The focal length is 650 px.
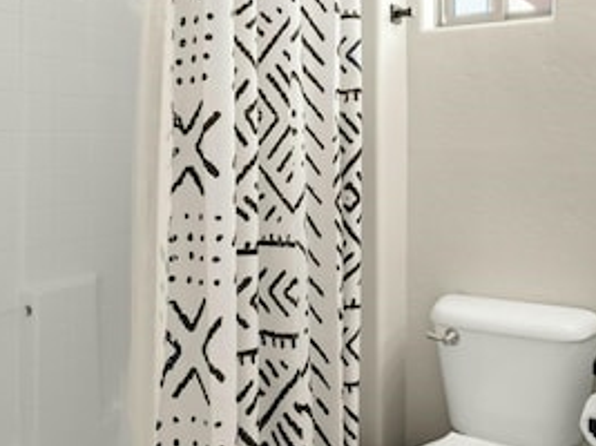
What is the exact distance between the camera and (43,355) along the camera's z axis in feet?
6.80

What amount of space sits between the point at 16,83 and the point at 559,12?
1.60 meters

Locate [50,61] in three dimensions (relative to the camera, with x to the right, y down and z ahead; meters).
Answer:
(-0.74, -0.50, 2.01)

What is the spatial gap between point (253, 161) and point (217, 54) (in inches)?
9.8

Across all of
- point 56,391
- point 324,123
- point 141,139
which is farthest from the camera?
point 56,391

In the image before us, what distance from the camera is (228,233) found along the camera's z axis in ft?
4.53

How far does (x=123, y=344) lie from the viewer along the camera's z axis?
7.53 feet

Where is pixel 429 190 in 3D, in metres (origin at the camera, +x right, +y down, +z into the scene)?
(0.44, -0.11, 2.12)

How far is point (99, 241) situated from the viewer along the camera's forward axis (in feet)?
7.30

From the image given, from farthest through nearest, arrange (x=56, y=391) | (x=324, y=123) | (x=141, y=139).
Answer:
(x=56, y=391), (x=324, y=123), (x=141, y=139)

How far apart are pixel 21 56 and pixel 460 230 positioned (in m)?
1.42

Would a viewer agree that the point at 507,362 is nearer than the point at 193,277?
No

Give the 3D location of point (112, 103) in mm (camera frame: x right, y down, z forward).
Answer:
(-608, -408, 2218)

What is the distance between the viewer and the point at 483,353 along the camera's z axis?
1.86 m

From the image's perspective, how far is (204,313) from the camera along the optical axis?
4.57 feet

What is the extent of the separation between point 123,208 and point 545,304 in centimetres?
139

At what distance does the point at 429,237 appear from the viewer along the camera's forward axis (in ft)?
7.01

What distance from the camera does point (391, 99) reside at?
207 cm

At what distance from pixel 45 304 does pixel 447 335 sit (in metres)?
1.19

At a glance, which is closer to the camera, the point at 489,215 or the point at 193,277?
the point at 193,277

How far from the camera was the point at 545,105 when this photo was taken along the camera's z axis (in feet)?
6.14

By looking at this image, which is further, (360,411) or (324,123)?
(360,411)

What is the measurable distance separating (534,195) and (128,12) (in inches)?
57.8
